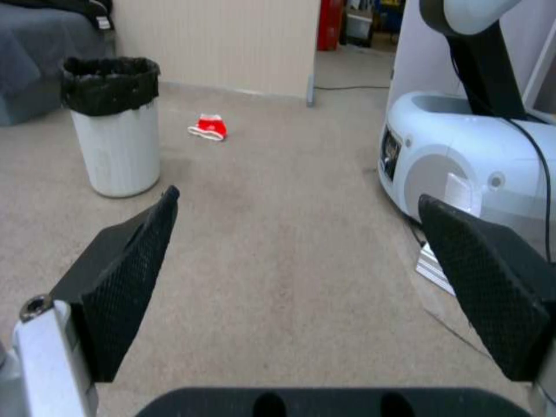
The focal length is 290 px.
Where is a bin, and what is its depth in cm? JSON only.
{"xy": [114, 132], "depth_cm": 71.1}
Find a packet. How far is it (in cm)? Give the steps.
Pixel: (208, 127)
Edge pixels: (196, 122), (227, 131)
Size in the image = √((227 - 196)² + (131 - 122)²) = 32 px
True size ≈ 13.0 cm
Depth = focal length × true size / size in the image = 290 × 13.0 / 32 = 117.8 cm
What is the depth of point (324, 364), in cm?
46.9
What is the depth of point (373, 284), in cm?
61.2
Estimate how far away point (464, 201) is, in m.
0.657
